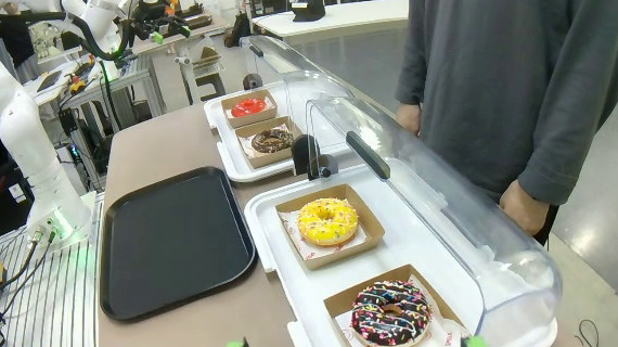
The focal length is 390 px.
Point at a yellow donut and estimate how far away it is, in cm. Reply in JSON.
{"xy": [329, 220], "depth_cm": 59.2}
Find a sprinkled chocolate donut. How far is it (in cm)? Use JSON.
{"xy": [390, 316], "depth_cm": 44.4}
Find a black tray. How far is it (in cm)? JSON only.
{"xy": [177, 236], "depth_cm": 64.0}
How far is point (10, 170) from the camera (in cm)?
144.2
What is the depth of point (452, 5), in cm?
53.2
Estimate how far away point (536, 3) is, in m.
0.425
